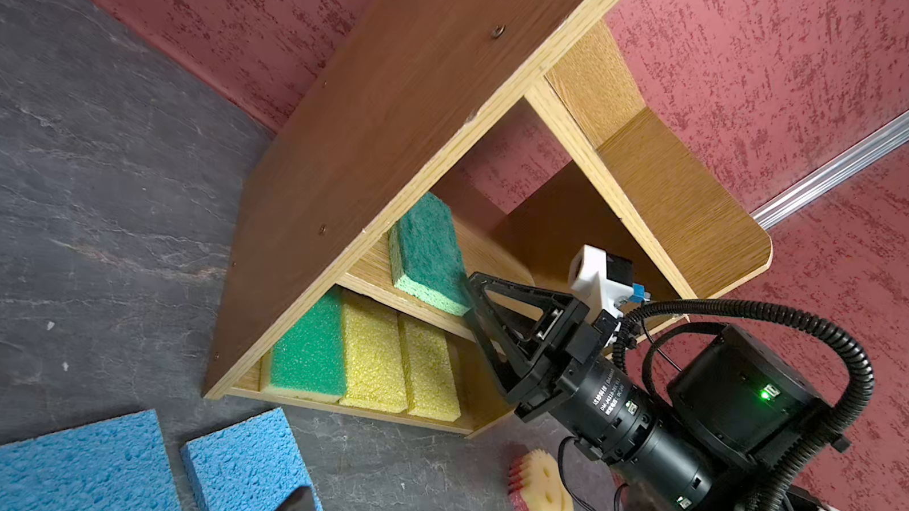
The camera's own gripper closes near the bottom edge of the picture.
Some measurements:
For alignment with the blue sponge at pixel (243, 465), is a rightward move of the end effector required? (yes/no)
=> no
What's the approach-axis offset to the green sponge at pixel (426, 258) from the fingertips?
=> 21.4 cm
Left of the end effector or right of it, where's the green sponge at pixel (426, 258)?
=> left
What distance along the pointing axis separates the jaws from the blue sponge at pixel (243, 465)?
=> 14.3 cm
